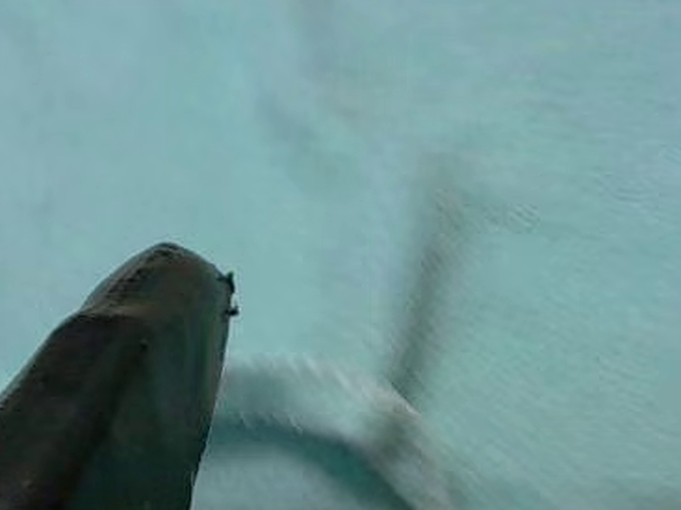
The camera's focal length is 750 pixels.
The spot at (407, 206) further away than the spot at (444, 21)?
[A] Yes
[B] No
[B]
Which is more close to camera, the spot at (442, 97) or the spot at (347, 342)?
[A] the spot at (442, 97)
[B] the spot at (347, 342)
[B]
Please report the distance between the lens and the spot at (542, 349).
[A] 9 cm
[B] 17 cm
[B]
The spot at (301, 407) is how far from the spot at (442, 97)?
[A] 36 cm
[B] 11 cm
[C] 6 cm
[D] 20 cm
[B]
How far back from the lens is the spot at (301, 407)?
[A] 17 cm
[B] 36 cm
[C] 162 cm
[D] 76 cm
[A]
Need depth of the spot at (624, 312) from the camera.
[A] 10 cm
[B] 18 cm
[B]
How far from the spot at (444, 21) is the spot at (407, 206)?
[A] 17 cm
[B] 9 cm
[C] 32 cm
[B]
